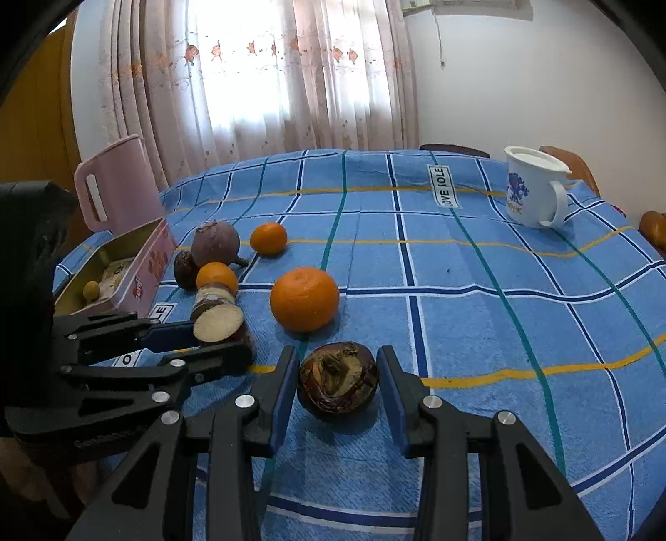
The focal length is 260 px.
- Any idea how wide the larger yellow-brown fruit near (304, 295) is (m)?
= 0.046
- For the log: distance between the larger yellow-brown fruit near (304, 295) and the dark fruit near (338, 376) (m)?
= 0.066
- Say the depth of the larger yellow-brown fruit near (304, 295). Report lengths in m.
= 0.160
